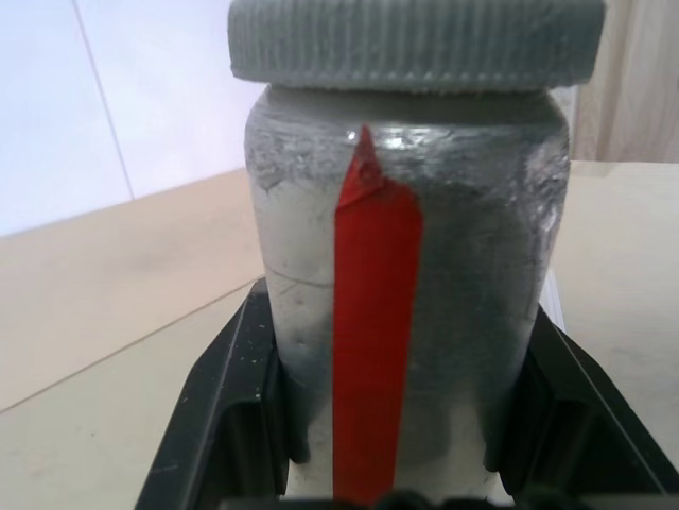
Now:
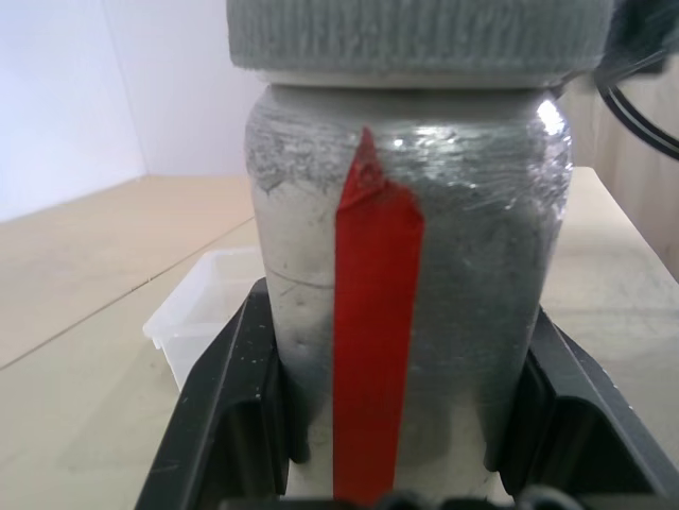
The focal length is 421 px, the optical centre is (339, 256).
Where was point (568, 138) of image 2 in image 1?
moved
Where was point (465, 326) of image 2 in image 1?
moved
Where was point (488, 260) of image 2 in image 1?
moved
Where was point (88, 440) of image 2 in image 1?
hidden
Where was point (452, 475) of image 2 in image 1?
moved
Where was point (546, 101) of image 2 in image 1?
moved
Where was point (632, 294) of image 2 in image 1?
out of view
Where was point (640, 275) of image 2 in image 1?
out of view
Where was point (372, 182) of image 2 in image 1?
moved
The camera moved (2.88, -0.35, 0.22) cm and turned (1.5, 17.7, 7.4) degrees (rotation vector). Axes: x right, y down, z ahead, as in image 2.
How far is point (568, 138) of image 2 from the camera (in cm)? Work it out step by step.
Match in image 1: it moved, so can't triangulate
Estimated depth ~ 6.0 cm
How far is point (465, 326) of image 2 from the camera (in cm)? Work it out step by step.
Match in image 1: it moved, so can't triangulate
Estimated depth ~ 5.7 cm
